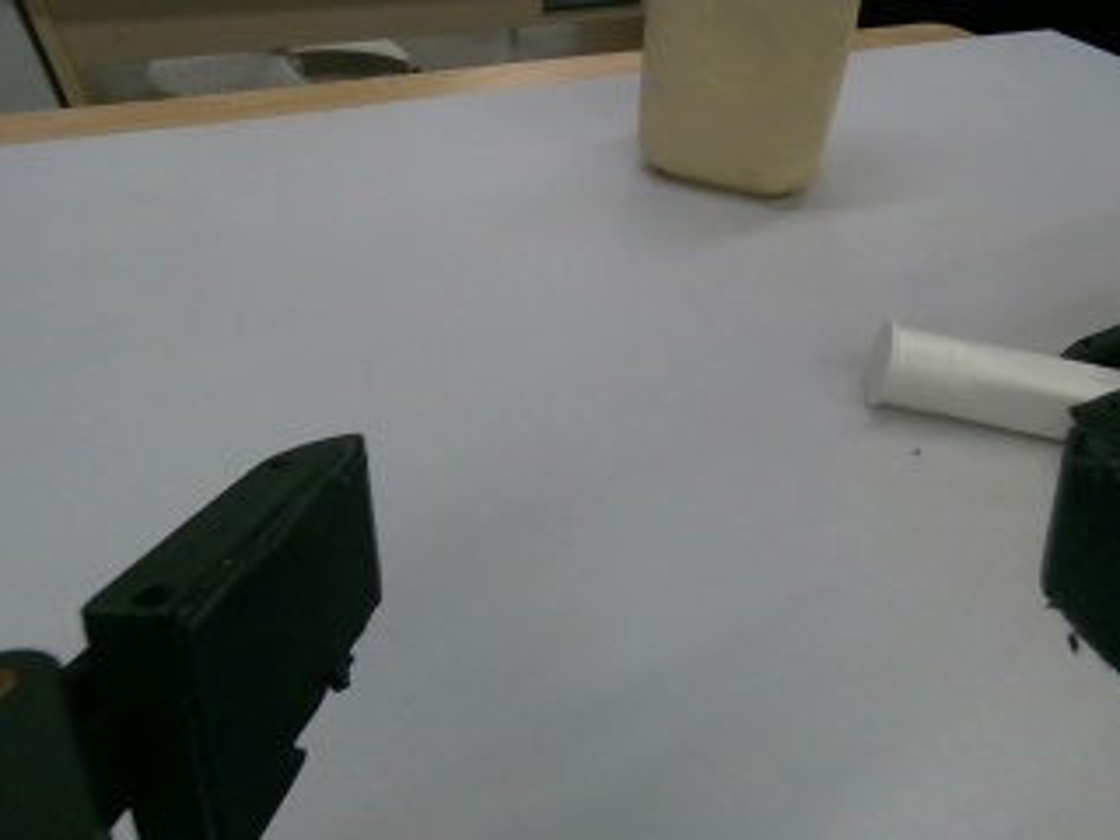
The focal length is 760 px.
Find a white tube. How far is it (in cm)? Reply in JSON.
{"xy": [1009, 390], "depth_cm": 23.2}
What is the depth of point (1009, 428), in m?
0.242
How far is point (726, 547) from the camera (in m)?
0.200
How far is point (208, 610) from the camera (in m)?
0.062
